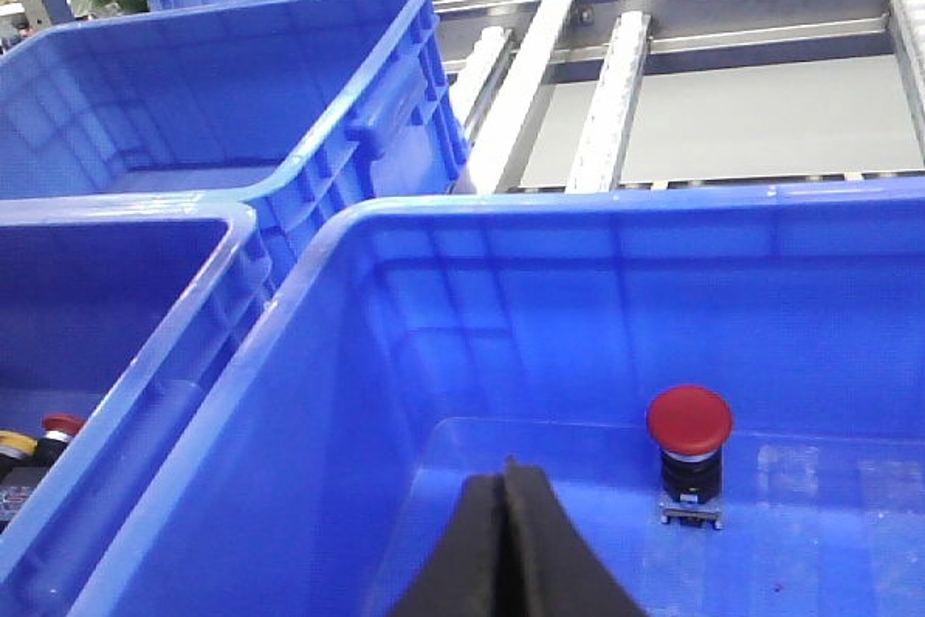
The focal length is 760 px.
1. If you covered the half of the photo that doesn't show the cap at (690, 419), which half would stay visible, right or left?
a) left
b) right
b)
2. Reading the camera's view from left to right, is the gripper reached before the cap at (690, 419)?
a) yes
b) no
a)
